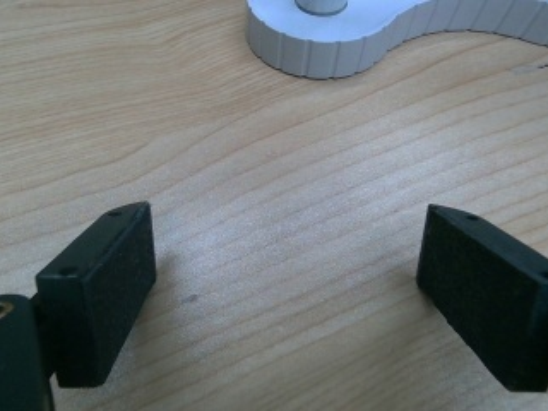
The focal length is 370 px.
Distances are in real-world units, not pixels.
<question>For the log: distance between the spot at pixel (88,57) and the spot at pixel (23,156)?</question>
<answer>Somewhere around 2.0 inches.</answer>
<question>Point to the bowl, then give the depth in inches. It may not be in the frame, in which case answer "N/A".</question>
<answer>N/A</answer>
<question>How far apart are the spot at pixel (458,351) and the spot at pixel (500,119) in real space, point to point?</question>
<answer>approx 3.4 inches</answer>
